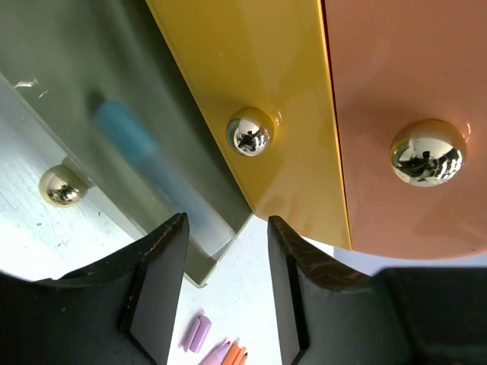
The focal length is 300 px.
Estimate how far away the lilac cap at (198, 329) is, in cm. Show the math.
True size ≈ 4.3 cm
Edge pixels: (190, 350), (205, 316)
Size in pixels = √((205 − 190)² + (350 − 316)²) = 37 px
Depth = focal length × true size / size in pixels = 300 × 4.3 / 37 = 34.9 cm
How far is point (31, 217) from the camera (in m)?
0.20
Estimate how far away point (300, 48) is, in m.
0.10
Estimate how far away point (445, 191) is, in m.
0.12
